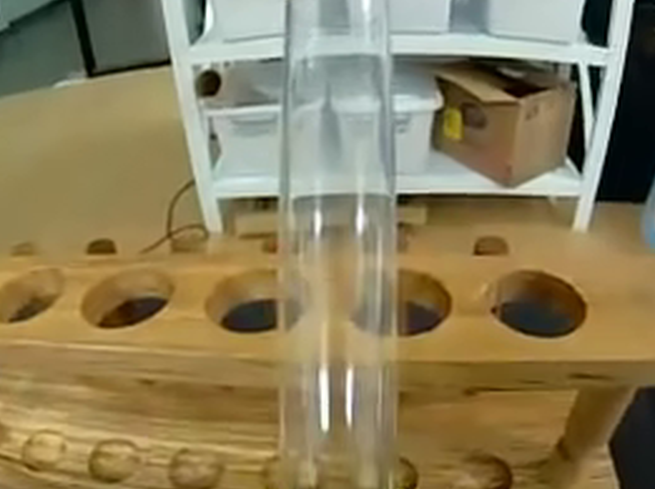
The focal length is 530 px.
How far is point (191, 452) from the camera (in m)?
0.161
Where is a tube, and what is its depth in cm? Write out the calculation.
Location: (335, 221)
Endpoints: (282, 420), (395, 420)
Size in the image = 395 - 282 = 113 px
True size ~ 2.0 cm
Distance = focal length * true size / size in the image = 530 * 2.0 / 113 = 9.4 cm
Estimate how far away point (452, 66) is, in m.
1.386
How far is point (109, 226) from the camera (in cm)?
164.8
